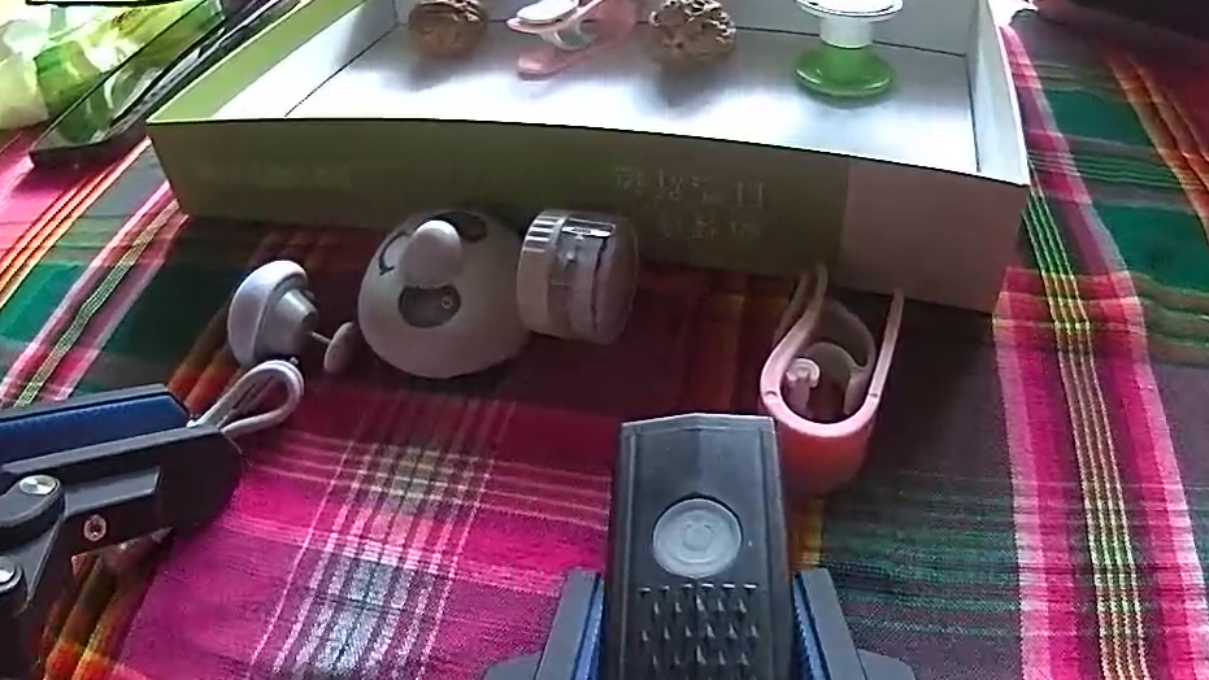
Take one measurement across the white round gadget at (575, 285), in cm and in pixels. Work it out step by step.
Actual size ≈ 2.5 cm
Edges: (568, 338), (585, 214)
Size in pixels = √((585 − 568)² + (338 − 214)²) = 125 px
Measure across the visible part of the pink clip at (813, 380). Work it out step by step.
Actual size ≈ 2.2 cm
Edges: (763, 367), (880, 398)
Size in pixels = √((880 − 763)² + (398 − 367)²) = 121 px
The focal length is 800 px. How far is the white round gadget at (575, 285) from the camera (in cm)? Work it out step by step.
Distance from the camera = focal length × actual size / size in pixels = 800 × 2.5 / 125 = 16.0 cm
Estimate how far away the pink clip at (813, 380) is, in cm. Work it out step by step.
Distance from the camera = focal length × actual size / size in pixels = 800 × 2.2 / 121 = 14.5 cm
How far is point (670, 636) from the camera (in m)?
0.11
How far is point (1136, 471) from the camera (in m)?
0.14
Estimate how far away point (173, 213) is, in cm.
22.0
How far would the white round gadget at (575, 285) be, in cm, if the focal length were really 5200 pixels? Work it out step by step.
Distance from the camera = focal length × actual size / size in pixels = 5200 × 2.5 / 125 = 104.0 cm
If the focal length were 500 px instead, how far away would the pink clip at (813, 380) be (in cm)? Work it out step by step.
Distance from the camera = focal length × actual size / size in pixels = 500 × 2.2 / 121 = 9.1 cm
